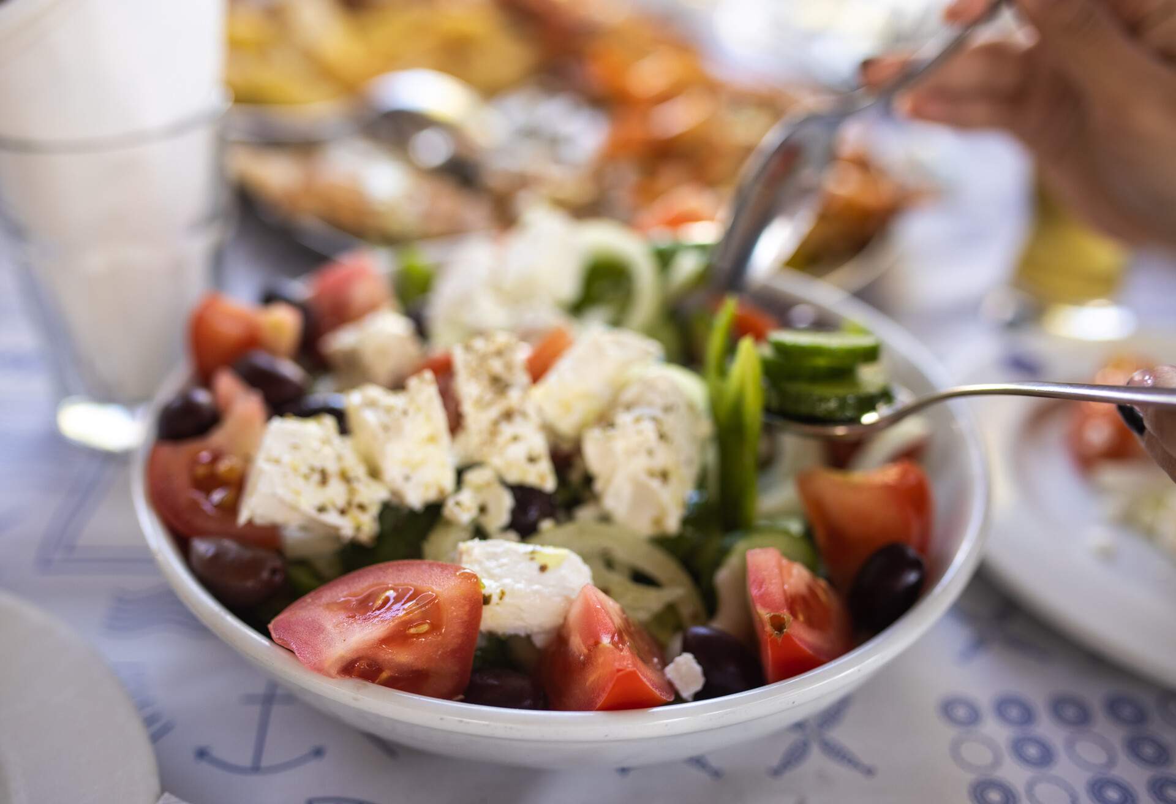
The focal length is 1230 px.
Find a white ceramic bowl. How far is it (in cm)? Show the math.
Location: (655, 723)
Edges: (302, 699), (979, 523)
Apparent size = √((979 - 302)² + (699 - 523)²) = 700 px
Actual size ≈ 15.4 cm
Distance = focal length · actual size / apparent size = 1230 · 15.4 / 700 = 27.1 cm
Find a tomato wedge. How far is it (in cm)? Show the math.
Location: (389, 626)
Edges: (269, 629), (479, 624)
Apparent size = √((479 - 269)² + (629 - 624)²) = 210 px
Actual size ≈ 4.7 cm
Distance = focal length · actual size / apparent size = 1230 · 4.7 / 210 = 27.5 cm
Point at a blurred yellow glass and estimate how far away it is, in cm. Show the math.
Location: (1073, 274)
Edges: (1037, 189), (1105, 338)
Apparent size = √((1105 - 1037)² + (338 - 189)²) = 164 px
Actual size ≈ 6.7 cm
Distance = focal length · actual size / apparent size = 1230 · 6.7 / 164 = 50.2 cm
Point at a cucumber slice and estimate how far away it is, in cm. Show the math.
Location: (829, 398)
Edges: (768, 402), (890, 393)
Apparent size = √((890 - 768)² + (402 - 393)²) = 122 px
Actual size ≈ 3.4 cm
Distance = focal length · actual size / apparent size = 1230 · 3.4 / 122 = 34.3 cm
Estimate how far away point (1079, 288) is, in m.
0.504
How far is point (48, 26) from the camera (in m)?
0.343
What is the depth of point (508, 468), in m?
0.319
